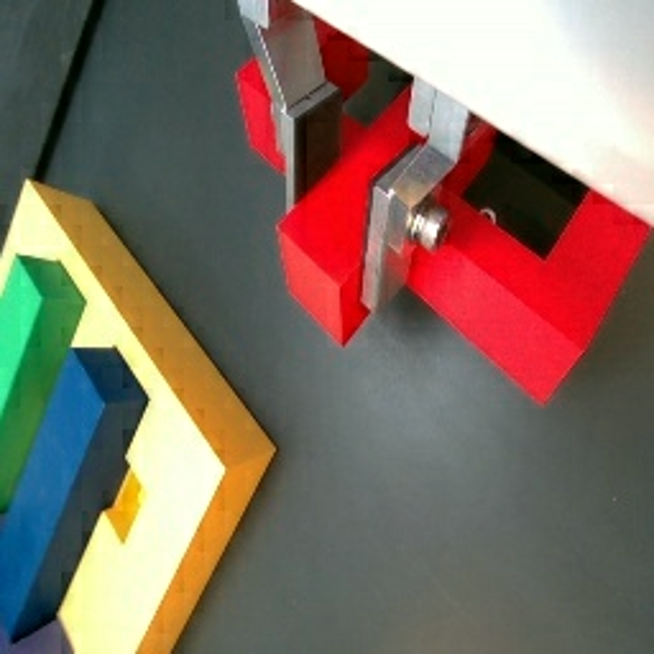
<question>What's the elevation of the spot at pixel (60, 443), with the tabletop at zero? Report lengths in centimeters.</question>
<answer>Measured up from the tabletop, the spot at pixel (60, 443) is at 8 centimetres.</answer>
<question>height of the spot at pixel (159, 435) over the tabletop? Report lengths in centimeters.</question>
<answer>The spot at pixel (159, 435) is 5 centimetres above the tabletop.</answer>
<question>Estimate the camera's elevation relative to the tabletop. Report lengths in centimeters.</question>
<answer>The camera is 22 centimetres above the tabletop.</answer>
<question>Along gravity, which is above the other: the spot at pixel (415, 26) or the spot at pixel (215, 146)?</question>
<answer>The one that's higher is the spot at pixel (415, 26).</answer>
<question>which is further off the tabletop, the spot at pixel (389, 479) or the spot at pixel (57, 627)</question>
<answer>Of the spot at pixel (389, 479) and the spot at pixel (57, 627), the spot at pixel (57, 627) is higher.</answer>
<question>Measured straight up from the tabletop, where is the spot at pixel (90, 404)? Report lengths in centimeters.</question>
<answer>The spot at pixel (90, 404) is 8 centimetres above the tabletop.</answer>
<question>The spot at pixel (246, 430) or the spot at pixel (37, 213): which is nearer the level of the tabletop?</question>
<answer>Of the spot at pixel (246, 430) and the spot at pixel (37, 213), the spot at pixel (246, 430) is lower.</answer>
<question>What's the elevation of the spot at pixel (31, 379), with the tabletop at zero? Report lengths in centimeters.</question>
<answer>The spot at pixel (31, 379) is 7 centimetres above the tabletop.</answer>
